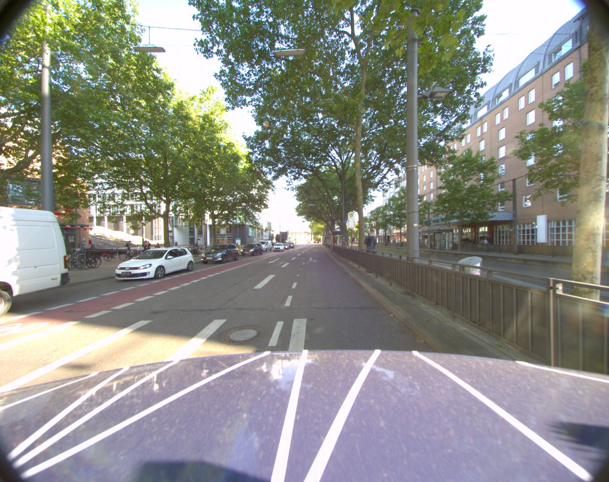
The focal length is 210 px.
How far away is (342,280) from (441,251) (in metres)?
22.5

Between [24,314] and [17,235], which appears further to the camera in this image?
[24,314]

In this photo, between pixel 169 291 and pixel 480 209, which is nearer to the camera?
pixel 169 291

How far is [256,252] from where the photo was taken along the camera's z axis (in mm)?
27826

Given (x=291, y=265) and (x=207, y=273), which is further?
(x=291, y=265)

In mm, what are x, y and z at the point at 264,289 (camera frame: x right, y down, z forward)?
(-1473, 1643, 7724)

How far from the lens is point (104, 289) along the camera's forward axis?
8.50 m

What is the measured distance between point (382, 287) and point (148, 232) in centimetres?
7270

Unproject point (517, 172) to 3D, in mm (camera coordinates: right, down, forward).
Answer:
(30371, -10149, 30725)

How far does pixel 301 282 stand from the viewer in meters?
8.78

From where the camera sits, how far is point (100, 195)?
2268cm

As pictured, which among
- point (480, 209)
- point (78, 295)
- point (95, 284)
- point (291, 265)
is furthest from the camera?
point (480, 209)

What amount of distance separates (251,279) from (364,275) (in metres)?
5.08

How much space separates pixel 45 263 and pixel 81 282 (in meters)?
4.80

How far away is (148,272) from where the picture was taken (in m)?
9.48

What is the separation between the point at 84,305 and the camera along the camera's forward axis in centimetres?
634

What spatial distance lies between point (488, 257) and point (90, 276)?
25.8m

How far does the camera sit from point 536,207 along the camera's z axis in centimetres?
2804

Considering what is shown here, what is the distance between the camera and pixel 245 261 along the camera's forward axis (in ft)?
65.6

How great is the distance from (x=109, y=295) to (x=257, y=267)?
7.87m

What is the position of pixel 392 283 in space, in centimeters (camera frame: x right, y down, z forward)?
(244, 114, 605)

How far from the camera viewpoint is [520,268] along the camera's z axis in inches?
477

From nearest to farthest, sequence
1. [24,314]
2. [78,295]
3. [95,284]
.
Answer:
[24,314], [78,295], [95,284]
